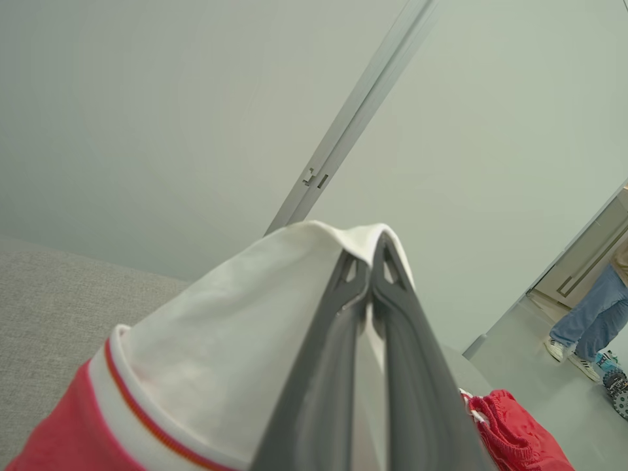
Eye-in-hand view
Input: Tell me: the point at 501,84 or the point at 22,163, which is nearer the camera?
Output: point at 22,163
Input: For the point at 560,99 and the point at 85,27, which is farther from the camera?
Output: point at 560,99
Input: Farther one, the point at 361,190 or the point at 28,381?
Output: point at 361,190
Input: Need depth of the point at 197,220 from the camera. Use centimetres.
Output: 63.9
